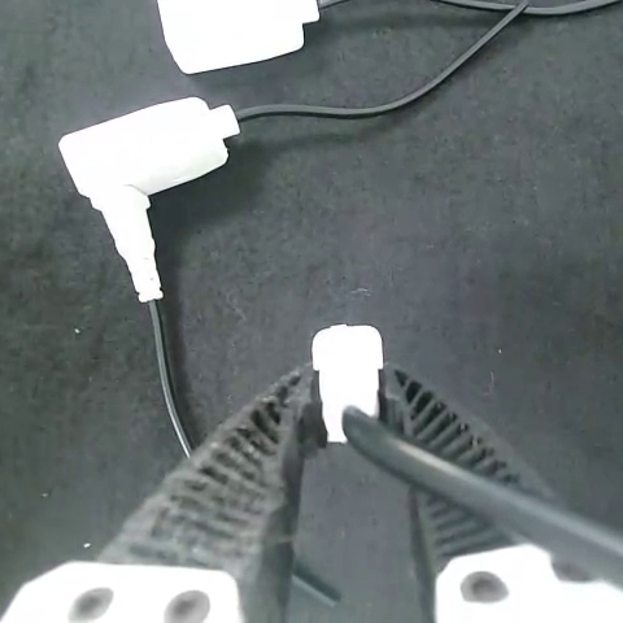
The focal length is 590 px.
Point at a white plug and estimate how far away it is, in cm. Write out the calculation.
Location: (348, 354)
Edges: (319, 384), (378, 384)
Apparent size = 378 - 319 = 59 px
True size ≈ 1.2 cm
Distance from the camera = focal length * true size / apparent size = 590 * 1.2 / 59 = 12.0 cm
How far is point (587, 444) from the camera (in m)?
0.22
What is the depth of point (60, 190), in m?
0.21
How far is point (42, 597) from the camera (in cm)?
7.2
